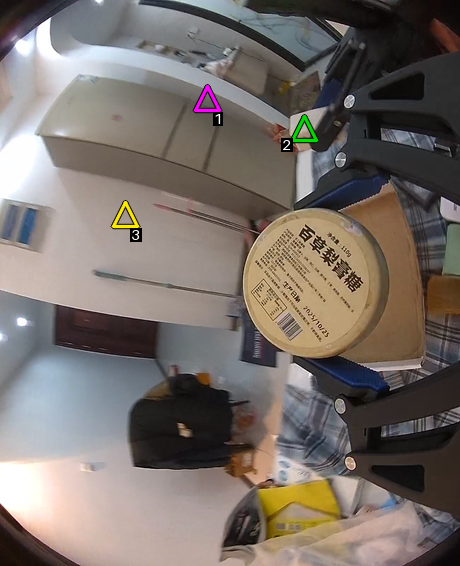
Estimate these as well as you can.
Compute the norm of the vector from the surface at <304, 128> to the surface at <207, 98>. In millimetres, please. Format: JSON {"answer_mm": 1665}
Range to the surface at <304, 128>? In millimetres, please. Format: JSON {"answer_mm": 145}
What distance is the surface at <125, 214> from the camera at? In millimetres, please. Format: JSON {"answer_mm": 1307}
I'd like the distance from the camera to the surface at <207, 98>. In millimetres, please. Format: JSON {"answer_mm": 1191}
